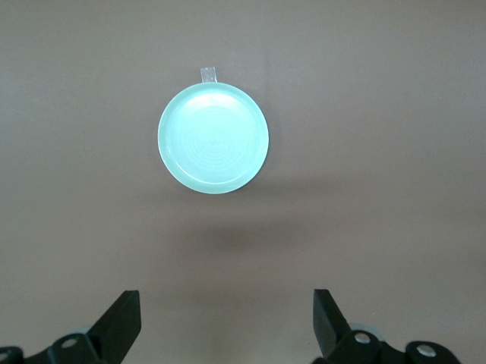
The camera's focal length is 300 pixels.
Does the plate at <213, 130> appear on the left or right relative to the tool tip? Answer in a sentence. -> Compared with the jaws, the plate at <213, 130> is off to the left.
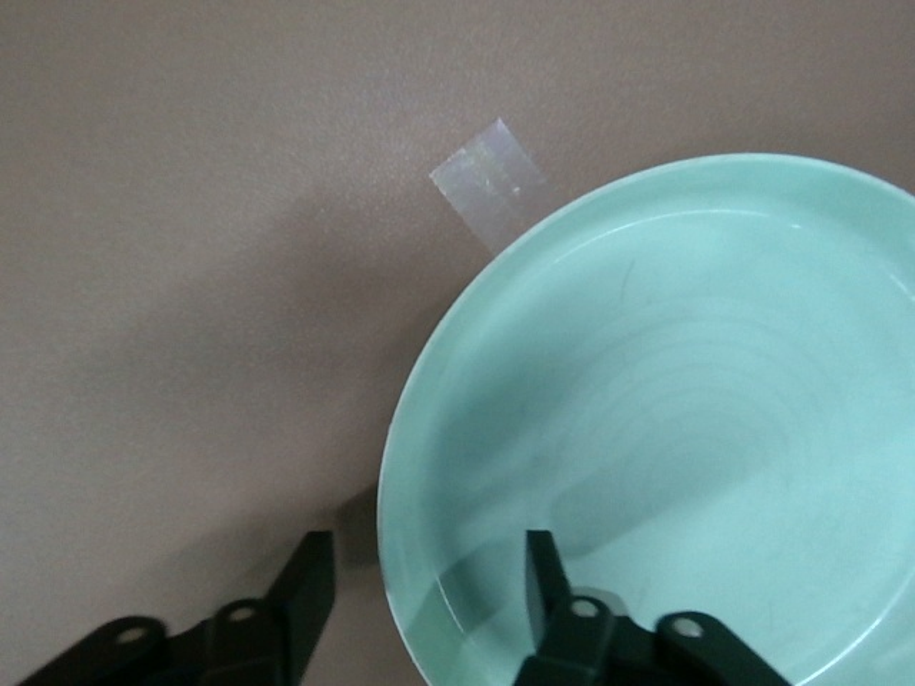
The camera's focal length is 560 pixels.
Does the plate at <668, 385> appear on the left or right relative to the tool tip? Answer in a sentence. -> Compared with the jaws, the plate at <668, 385> is off to the right.
